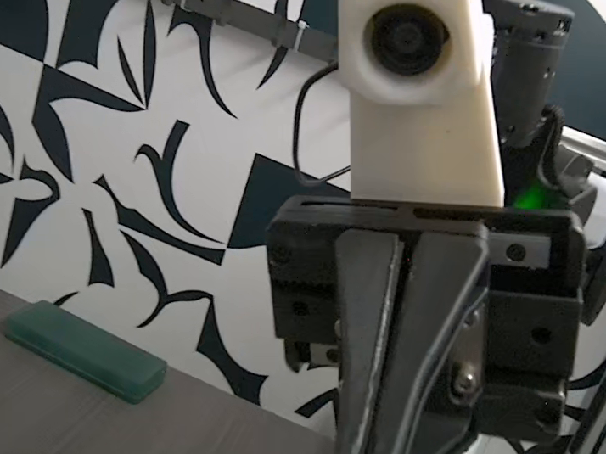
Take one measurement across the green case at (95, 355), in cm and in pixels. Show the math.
Physical size: about 20.5 cm
Edges: (13, 313), (157, 387)
Size in pixels = sqrt((157 - 13)^2 + (387 - 313)^2) = 162 px
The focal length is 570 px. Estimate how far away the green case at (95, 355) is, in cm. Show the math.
Distance from the camera = focal length * physical size / size in pixels = 570 * 20.5 / 162 = 72.1 cm
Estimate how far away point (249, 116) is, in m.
0.77
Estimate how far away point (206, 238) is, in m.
0.81
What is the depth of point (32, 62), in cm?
80.2
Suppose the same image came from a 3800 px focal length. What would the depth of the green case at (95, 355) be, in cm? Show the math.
Distance from the camera = focal length * physical size / size in pixels = 3800 * 20.5 / 162 = 480.9 cm
